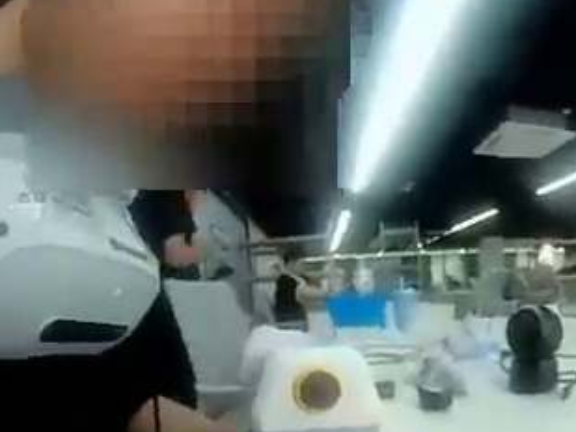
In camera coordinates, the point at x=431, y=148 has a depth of 4.27 m.
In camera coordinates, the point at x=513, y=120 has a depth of 3.09 m.
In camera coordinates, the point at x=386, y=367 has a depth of 0.77 m.
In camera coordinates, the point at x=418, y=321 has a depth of 1.49 m.
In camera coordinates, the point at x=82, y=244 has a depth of 0.14 m.
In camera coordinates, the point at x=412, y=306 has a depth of 1.40 m.
